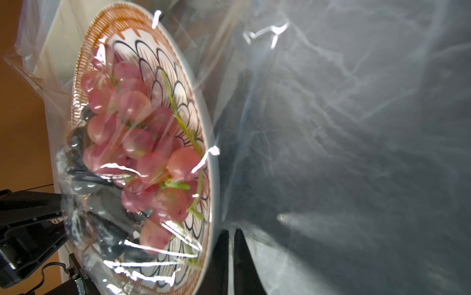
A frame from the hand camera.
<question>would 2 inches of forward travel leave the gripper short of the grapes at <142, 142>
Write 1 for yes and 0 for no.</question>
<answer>0</answer>
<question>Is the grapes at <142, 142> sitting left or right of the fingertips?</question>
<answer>left</answer>
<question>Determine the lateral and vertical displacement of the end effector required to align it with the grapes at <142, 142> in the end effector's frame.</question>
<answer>left 2.1 inches, up 1.7 inches</answer>
